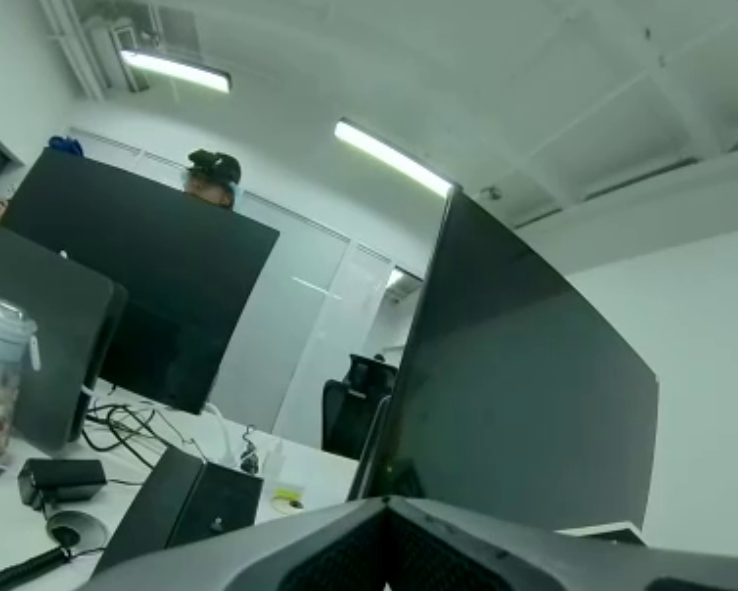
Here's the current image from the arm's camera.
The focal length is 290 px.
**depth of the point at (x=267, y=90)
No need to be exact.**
Roughly 309 cm.

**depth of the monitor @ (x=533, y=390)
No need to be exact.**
Roughly 27 cm.

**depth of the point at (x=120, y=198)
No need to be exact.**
Roughly 48 cm.

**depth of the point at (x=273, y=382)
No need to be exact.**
Roughly 251 cm.

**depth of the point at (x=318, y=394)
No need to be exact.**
Roughly 260 cm.

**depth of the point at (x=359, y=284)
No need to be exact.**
Roughly 295 cm.

